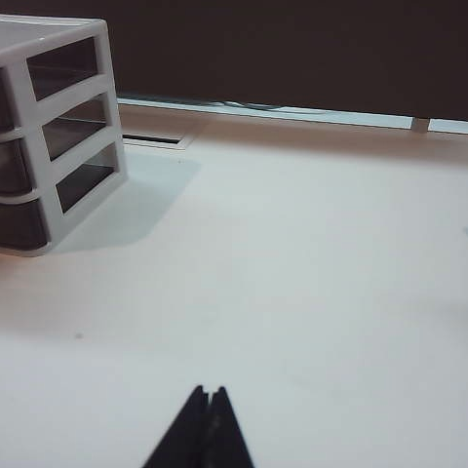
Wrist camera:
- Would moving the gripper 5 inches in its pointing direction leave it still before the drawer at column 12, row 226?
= Yes.
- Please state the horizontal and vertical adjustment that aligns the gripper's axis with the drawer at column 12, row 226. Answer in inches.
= left by 7.4 and down by 3.9
